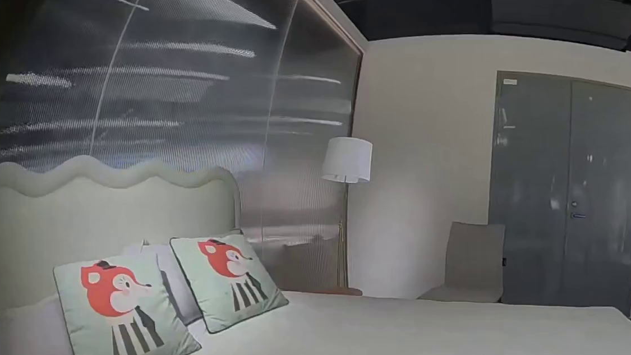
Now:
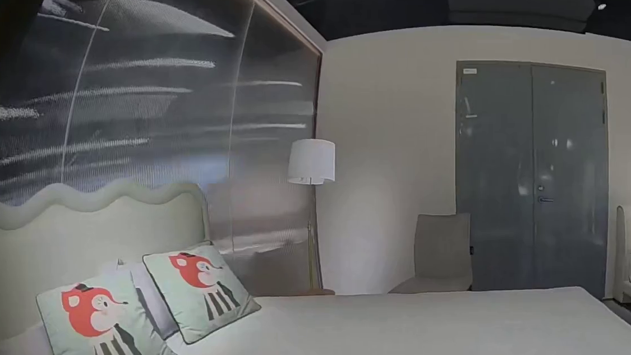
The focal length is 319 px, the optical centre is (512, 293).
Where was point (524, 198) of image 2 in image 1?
[555, 212]
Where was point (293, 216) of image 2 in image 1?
[324, 212]
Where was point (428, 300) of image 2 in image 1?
[462, 309]
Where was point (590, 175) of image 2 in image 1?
[623, 194]
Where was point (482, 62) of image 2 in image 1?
[523, 74]
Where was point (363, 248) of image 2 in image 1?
[392, 250]
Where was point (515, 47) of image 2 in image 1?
[555, 61]
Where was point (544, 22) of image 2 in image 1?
[586, 37]
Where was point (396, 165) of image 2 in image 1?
[431, 170]
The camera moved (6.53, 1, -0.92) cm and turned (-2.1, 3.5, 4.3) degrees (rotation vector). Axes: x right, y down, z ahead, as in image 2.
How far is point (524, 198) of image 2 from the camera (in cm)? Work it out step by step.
In image 1: (555, 212)
Lens distortion: small
Corrected for the turn = (555, 212) rotated by (2.1, -3.5, -4.3) degrees = (529, 198)
Disparity in x = 529 - 524 = 5 px, too small to triangulate
Depth ≈ 283.8 cm
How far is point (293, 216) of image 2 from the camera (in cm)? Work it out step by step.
In image 1: (324, 212)
Lens distortion: too large to triangulate
Depth ≈ 221.7 cm
